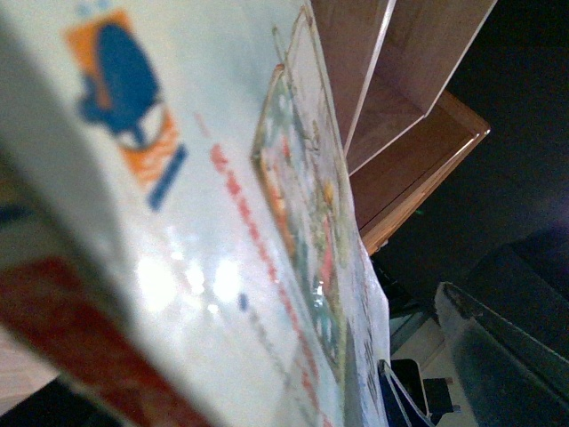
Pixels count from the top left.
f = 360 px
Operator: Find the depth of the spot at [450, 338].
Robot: 9.5 centimeters.
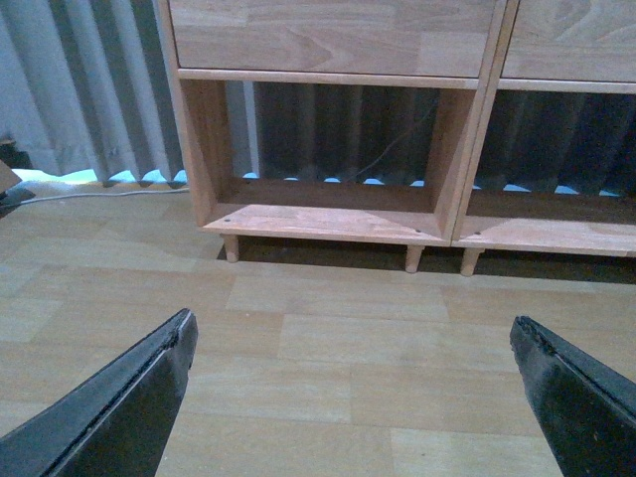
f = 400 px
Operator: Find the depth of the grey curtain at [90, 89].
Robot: 117.4 centimeters.
